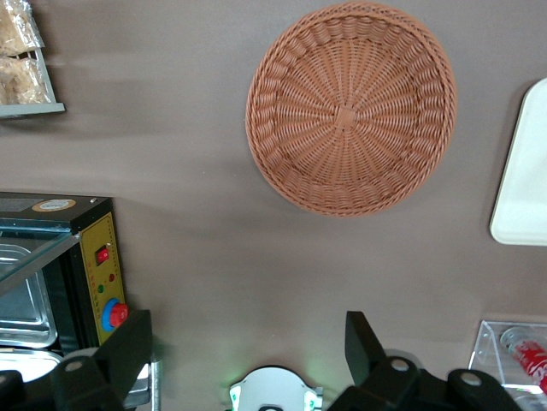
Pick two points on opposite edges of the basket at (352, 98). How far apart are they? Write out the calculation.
True size ≈ 29.0 cm
Opposite edges: (246, 109), (455, 109)
Size in the image = 455 - 246 = 209 px
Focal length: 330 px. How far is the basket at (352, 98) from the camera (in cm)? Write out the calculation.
Depth = focal length * true size / size in the image = 330 * 29.0 / 209 = 45.8 cm
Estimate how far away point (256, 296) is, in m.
0.648
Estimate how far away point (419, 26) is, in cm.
42.0
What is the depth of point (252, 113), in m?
0.474
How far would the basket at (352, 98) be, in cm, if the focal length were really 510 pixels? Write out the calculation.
Depth = focal length * true size / size in the image = 510 * 29.0 / 209 = 70.8 cm
